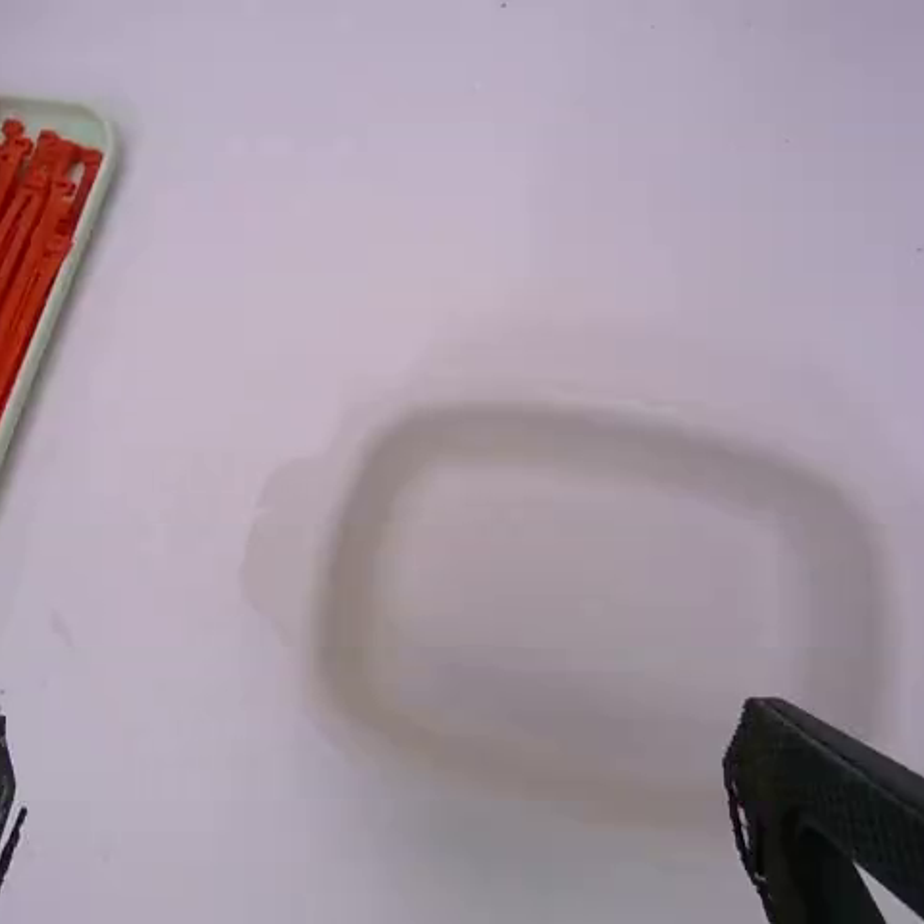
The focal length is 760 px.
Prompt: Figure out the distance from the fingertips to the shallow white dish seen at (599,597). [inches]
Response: 8.2 in.

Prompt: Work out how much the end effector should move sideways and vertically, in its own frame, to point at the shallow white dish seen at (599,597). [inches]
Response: Right: 3.3 in, then down: 3.7 in.

